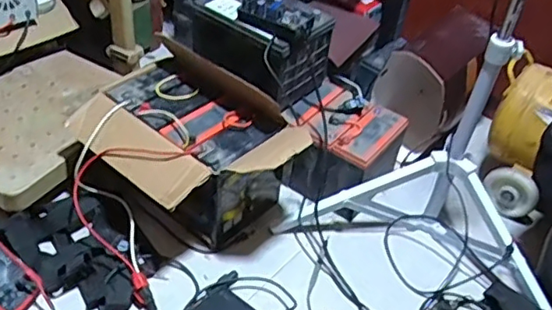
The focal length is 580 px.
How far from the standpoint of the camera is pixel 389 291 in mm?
1064

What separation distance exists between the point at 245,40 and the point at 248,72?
67 mm

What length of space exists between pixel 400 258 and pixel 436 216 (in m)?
0.109

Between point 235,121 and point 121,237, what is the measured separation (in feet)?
0.985

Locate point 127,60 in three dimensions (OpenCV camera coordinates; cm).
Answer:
(-33.7, -21.5, 132.4)

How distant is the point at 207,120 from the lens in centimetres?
105.1

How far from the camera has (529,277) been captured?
3.329 ft

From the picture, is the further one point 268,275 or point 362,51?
point 362,51

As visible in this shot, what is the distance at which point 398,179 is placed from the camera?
1.117 meters

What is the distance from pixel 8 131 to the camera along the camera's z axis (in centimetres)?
112.8

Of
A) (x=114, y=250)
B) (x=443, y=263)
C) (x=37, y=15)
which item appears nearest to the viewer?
(x=114, y=250)

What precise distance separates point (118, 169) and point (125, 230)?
14.8cm

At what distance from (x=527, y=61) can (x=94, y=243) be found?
3.014ft

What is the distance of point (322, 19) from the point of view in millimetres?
1086

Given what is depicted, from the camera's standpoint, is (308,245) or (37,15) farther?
(37,15)

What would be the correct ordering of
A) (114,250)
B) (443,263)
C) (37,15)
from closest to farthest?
(114,250) → (443,263) → (37,15)

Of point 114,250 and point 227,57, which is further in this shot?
point 227,57

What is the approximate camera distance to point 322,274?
1.072 meters

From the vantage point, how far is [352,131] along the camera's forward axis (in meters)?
1.122

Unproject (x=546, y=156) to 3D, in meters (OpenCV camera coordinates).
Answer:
(0.430, 0.003, 0.929)

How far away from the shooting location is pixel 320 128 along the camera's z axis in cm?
111.2

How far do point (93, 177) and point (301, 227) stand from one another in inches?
15.92

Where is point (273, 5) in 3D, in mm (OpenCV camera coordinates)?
(-5, -264, 1028)
